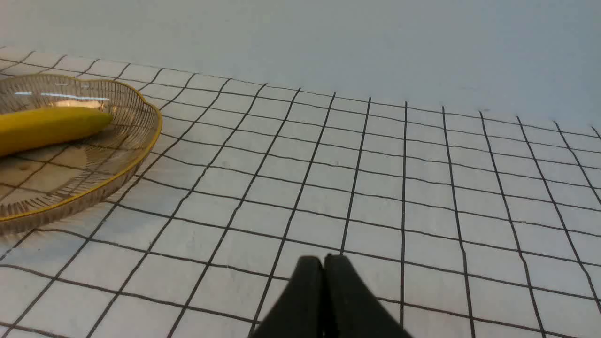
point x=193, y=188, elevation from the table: 0mm
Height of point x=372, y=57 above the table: 57mm
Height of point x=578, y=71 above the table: 72mm
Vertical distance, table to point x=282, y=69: 25mm
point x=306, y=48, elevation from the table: 58mm
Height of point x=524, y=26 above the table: 116mm
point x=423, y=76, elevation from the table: 41mm
